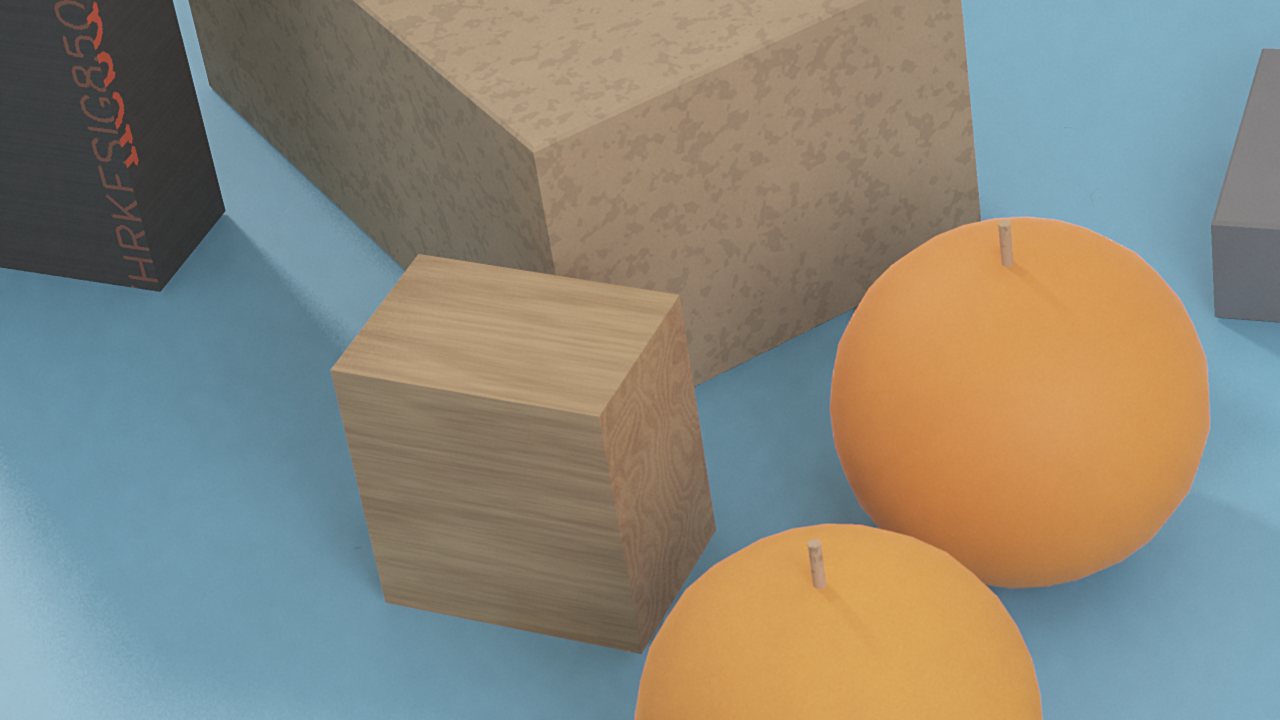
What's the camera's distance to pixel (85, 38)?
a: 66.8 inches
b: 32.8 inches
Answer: b: 32.8 inches
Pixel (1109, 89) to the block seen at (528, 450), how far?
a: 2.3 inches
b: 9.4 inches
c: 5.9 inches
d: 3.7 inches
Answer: b: 9.4 inches
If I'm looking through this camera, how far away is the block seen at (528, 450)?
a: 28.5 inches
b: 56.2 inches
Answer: a: 28.5 inches
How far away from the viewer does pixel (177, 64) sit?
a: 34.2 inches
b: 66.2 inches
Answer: a: 34.2 inches
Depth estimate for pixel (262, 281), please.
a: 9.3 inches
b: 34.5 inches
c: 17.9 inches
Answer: b: 34.5 inches
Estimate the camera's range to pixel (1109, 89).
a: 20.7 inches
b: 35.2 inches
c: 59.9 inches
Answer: b: 35.2 inches
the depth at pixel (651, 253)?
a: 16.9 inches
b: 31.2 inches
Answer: b: 31.2 inches
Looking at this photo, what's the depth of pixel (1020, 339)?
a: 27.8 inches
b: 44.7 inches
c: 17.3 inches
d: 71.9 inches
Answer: a: 27.8 inches
